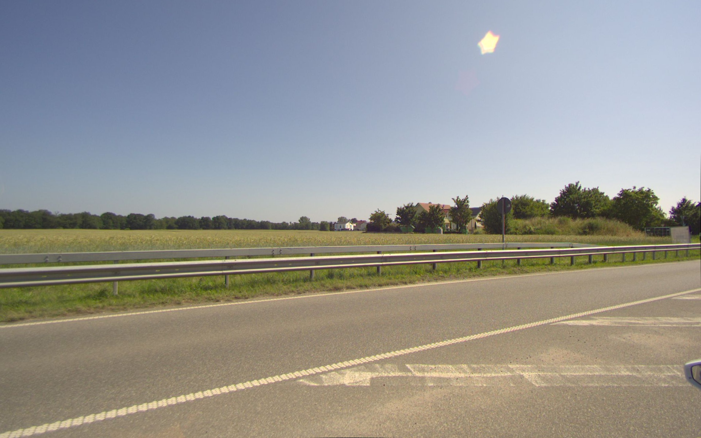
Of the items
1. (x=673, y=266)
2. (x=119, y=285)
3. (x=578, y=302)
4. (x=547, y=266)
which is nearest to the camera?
(x=578, y=302)

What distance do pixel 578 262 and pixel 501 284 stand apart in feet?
22.8

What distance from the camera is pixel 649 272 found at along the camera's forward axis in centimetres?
1119

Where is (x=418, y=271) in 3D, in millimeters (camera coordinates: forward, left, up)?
(9825, -1798, -1314)

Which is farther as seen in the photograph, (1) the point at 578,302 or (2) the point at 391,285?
(2) the point at 391,285

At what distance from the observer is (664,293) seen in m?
7.66

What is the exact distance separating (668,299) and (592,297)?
1.44 m

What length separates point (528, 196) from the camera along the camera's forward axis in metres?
77.5

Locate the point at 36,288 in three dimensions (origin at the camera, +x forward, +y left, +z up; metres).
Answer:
(7.53, 6.64, -1.35)

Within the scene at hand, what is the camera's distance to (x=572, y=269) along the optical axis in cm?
1177

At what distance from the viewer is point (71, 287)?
7.05 metres

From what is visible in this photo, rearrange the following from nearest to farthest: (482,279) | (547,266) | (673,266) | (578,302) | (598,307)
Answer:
1. (598,307)
2. (578,302)
3. (482,279)
4. (547,266)
5. (673,266)

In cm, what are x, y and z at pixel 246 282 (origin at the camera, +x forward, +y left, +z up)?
(798, 236, -130)

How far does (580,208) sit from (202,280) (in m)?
73.9

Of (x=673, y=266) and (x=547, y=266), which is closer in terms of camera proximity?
(x=547, y=266)

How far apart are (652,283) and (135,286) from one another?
473 inches

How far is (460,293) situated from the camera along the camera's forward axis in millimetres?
7496

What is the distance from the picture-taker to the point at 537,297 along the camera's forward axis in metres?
7.16

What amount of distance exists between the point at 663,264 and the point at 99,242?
2075 centimetres

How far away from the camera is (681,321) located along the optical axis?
5622mm

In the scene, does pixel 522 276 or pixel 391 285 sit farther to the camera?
pixel 522 276

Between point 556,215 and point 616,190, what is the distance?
30.8ft

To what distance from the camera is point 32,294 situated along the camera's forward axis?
7.04m
